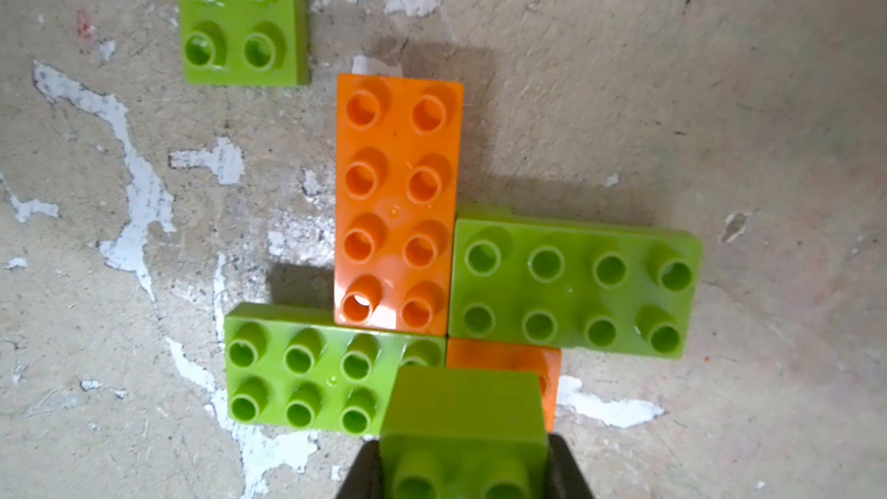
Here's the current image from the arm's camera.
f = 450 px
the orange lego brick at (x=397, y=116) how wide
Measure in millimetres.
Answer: 31 mm.
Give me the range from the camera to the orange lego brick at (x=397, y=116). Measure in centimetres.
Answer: 11.3 cm.
